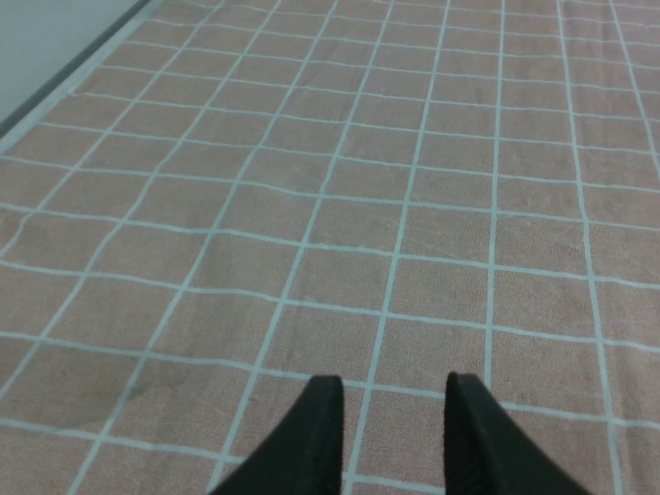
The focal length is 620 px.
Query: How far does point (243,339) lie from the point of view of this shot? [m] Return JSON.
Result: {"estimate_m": 0.278}
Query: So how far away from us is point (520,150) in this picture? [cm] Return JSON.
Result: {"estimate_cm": 38.3}
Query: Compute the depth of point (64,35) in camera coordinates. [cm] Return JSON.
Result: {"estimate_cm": 48.5}
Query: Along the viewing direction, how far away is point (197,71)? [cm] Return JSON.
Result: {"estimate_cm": 46.3}
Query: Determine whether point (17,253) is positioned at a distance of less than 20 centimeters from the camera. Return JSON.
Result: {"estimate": false}
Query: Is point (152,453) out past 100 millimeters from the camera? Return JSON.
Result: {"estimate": true}
